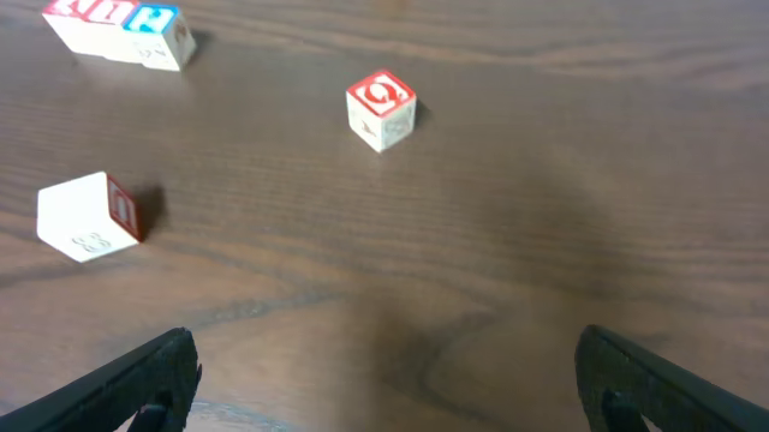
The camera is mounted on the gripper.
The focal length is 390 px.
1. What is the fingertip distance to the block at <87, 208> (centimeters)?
17.4 cm
